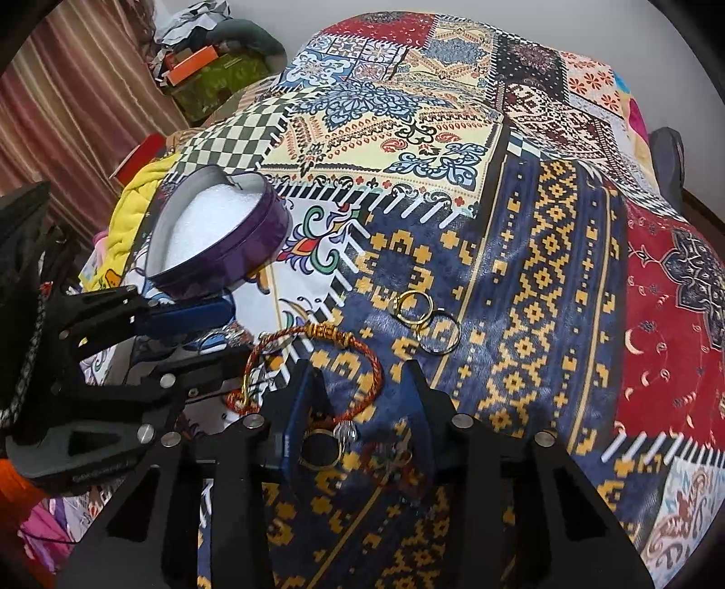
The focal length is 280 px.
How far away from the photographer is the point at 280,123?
200 millimetres

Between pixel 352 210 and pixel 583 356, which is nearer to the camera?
pixel 583 356

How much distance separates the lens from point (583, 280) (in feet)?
0.34

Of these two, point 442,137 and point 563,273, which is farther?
point 442,137

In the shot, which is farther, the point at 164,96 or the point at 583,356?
the point at 164,96

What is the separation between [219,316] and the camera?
14.7 centimetres

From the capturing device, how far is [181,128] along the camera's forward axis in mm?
1261

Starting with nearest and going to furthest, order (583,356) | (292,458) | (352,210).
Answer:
(292,458) → (583,356) → (352,210)

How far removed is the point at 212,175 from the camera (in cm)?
17.8

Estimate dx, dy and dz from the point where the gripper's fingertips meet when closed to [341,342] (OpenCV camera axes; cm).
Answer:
(-0.6, -1.6, 0.2)

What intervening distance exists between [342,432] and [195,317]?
3.94 inches

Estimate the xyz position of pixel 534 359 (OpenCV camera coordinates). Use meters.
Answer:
(0.083, 0.027, 0.107)

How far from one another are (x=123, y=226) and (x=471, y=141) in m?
0.55

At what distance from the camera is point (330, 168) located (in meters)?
0.16

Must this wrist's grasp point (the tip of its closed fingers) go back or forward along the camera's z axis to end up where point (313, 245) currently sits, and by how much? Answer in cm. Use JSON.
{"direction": "forward", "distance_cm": 3.2}

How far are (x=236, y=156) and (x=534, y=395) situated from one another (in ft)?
0.92

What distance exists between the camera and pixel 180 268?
0.14 metres

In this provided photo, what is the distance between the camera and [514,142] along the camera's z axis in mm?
146

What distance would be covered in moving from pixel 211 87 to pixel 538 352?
5.343 ft

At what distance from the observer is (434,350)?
0.408ft

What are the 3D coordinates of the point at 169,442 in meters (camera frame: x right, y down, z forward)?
(-0.054, 0.042, 0.061)

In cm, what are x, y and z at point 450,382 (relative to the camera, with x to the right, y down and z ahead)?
(4.3, 3.7, 11.5)

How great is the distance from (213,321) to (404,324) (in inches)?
4.15

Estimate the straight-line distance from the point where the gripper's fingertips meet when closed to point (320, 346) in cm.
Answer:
2.2

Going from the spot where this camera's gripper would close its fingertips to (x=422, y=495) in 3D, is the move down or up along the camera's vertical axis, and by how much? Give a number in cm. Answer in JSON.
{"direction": "down", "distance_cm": 4.6}

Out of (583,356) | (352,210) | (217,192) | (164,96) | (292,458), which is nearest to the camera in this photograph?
(292,458)

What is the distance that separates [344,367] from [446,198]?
0.10m
